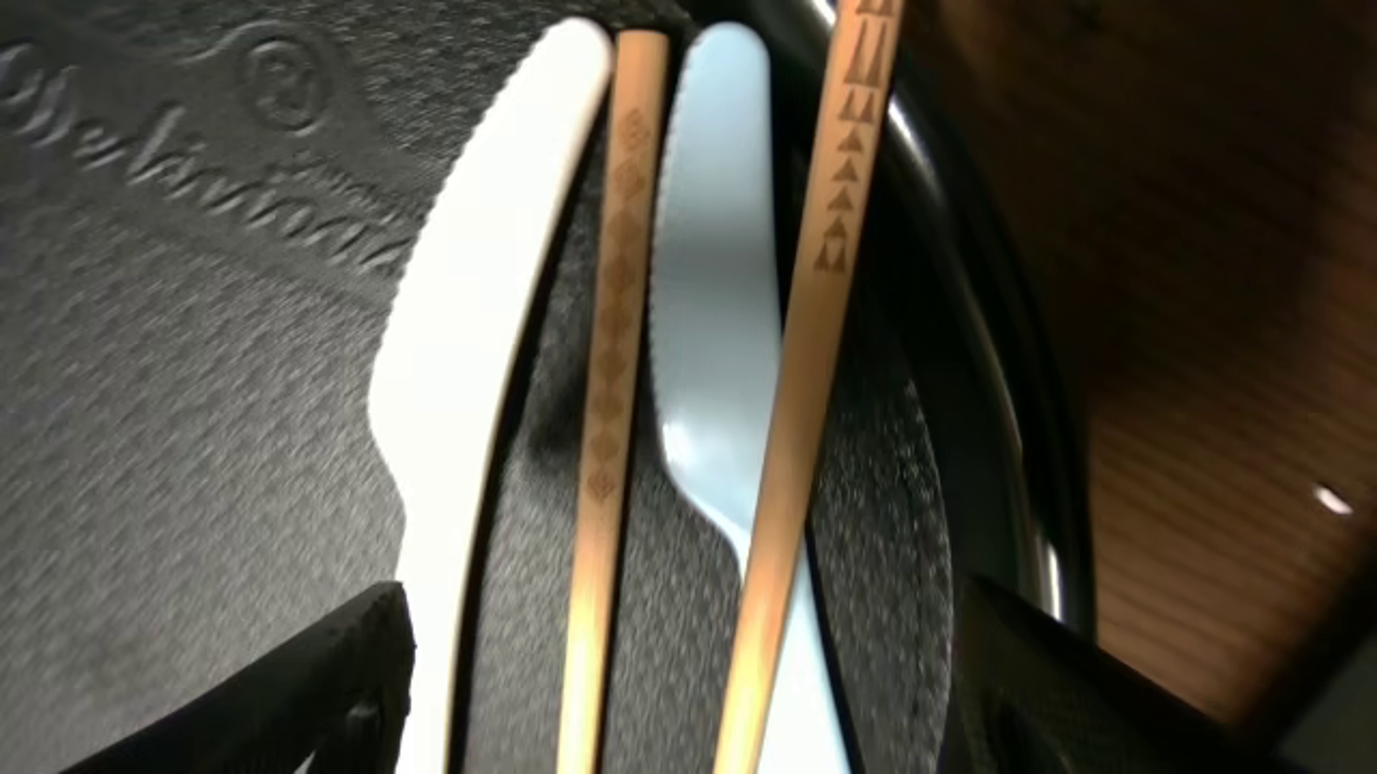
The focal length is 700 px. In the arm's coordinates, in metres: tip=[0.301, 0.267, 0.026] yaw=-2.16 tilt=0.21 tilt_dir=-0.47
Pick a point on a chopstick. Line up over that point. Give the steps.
Chopstick: at (863, 61)
Spot straight below the gripper: (686, 536)
Gap right in the image ≈ 0.022 m
Gap up in the image ≈ 0.074 m
Image right, in the arm's axes = (cos(yaw), sin(yaw)) = (cos(-2.16), sin(-2.16)) = (-0.556, -0.831)
Image up, in the arm's axes = (-sin(yaw), cos(yaw)) = (0.831, -0.556)
Move = gap right × image right + gap up × image up = 0.022 × (-0.556, -0.831) + 0.074 × (0.831, -0.556) = (0.049, -0.059) m
Goal = tip + move = (0.301, 0.267) + (0.049, -0.059) = (0.350, 0.208) m
Distance to move = √(0.049² + (-0.059)²) = 0.077 m
Lined up before the move (within 0.02 m)? 0.077 ≥ 0.02, so no
